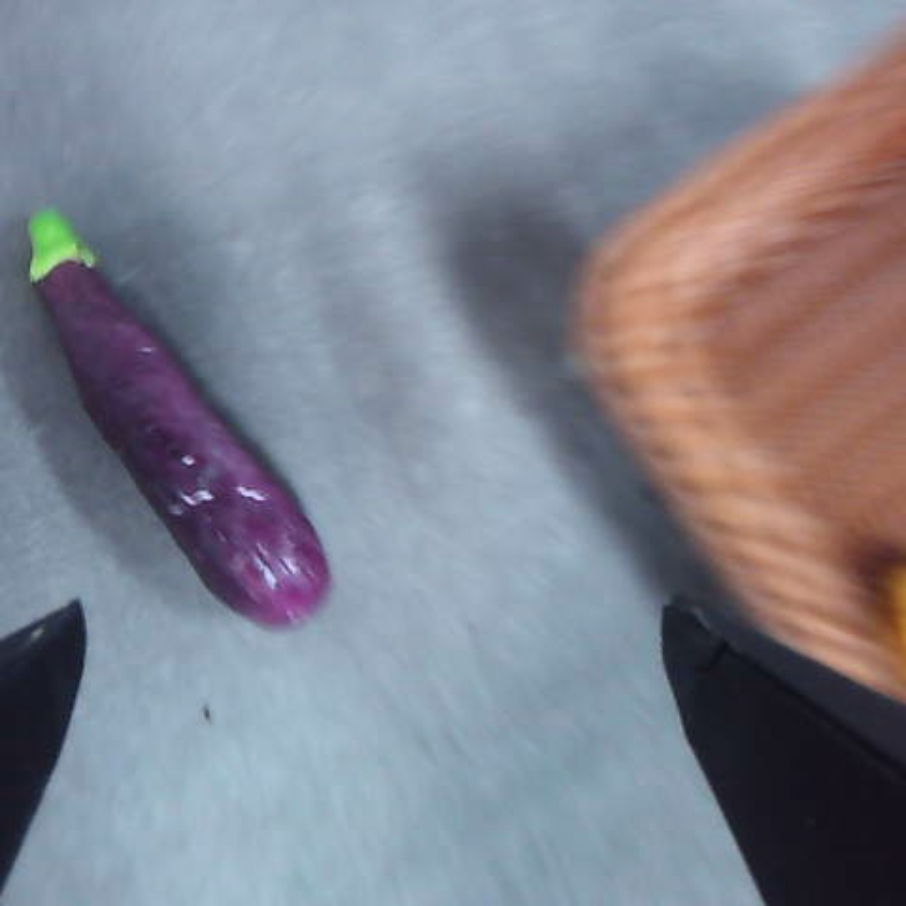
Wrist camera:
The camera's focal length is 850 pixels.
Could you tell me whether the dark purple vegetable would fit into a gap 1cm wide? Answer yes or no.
no
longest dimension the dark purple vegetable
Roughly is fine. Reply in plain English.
Estimated 18cm.
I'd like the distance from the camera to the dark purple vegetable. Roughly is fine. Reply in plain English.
It's about 28cm away.
